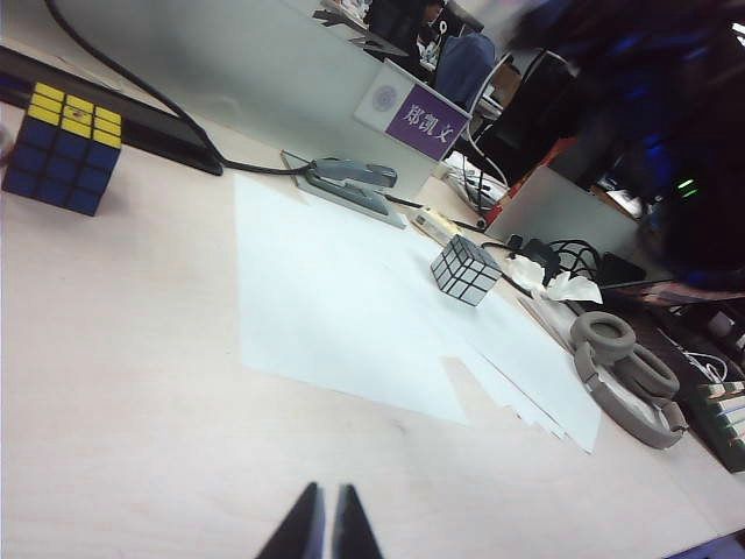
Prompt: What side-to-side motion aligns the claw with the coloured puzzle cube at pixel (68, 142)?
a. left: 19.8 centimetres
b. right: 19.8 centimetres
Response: a. left: 19.8 centimetres

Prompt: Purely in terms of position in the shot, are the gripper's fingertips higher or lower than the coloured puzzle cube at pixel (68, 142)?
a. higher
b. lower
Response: b. lower

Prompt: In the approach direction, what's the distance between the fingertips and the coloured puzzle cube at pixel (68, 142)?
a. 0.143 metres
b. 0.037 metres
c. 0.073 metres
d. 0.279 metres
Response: d. 0.279 metres

